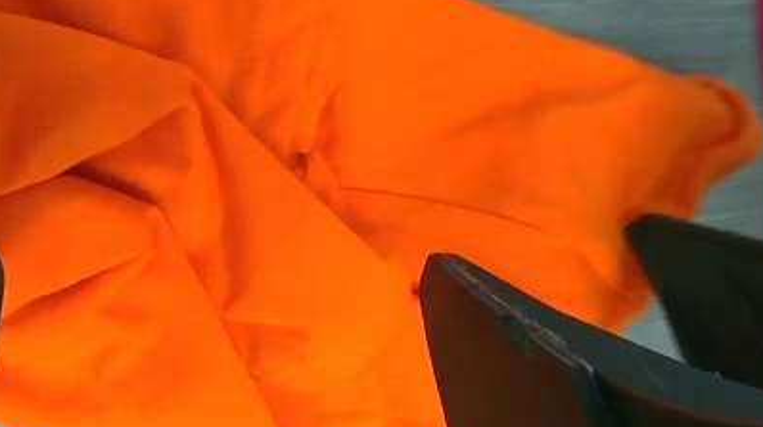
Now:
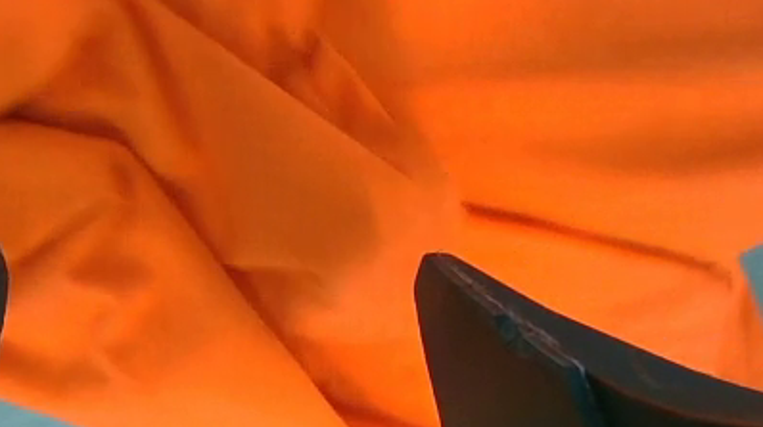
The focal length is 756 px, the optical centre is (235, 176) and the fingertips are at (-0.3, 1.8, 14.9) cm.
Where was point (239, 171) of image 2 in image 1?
[255, 244]
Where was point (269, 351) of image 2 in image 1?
[243, 393]
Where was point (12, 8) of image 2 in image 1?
[111, 86]
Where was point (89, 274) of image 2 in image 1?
[109, 313]
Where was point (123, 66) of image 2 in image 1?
[181, 145]
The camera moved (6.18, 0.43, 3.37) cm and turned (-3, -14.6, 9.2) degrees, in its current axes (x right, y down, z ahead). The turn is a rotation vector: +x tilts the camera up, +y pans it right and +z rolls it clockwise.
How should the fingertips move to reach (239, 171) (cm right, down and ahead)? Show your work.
Match in image 1: (255, 244)
Lens distortion: small
With the camera's turn undone = (255, 244) rotated by (3, 14.6, -9.2) degrees = (460, 186)
Disparity in x = 460 − 239 = 221 px
Pixels from centre = 460 − 235 = 225 px
Depth = (focal length × move right − pixels from centre × move ahead) / disparity = (756 × 6.18 − 225 × 3.37) / 221 = (4672.08 − 758.25) / 221 = 3913.83 / 221 = 17.7 cm
Right of the camera = (x − centre x) × depth / focal length = (239 − 235) × 17.7 / 756 = 0.1 cm
Down from the camera = (y − centre y) × depth / focal length = (171 − 176) × 17.7 / 756 = -0.1 cm
From the fingertips = (right, down, depth) − fingertips = (0.1, -0.1, 17.7) − (-0.3, 1.8, 14.9) = (0.4, -1.9, 2.8) cm
Between the fingers? no
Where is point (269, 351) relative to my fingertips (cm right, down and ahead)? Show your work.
Match in image 1: (243, 393)
Lens distortion: small
With the camera's turn undone = (243, 393) rotated by (3, 14.6, -9.2) degrees = (471, 339)
Disparity in x = 471 − 269 = 202 px
Pixels from centre = 471 − 235 = 236 px
Depth = (focal length × move right − pixels from centre × move ahead) / disparity = (756 × 6.18 − 236 × 3.37) / 202 = (4672.08 − 795.32) / 202 = 3876.76 / 202 = 19.2 cm
Right of the camera = (x − centre x) × depth / focal length = (269 − 235) × 19.2 / 756 = 0.9 cm
Down from the camera = (y − centre y) × depth / focal length = (351 − 176) × 19.2 / 756 = 4.4 cm
From the fingertips = (right, down, depth) − fingertips = (0.9, 4.4, 19.2) − (-0.3, 1.8, 14.9) = (1.2, 2.6, 4.3) cm
Between the fingers? no
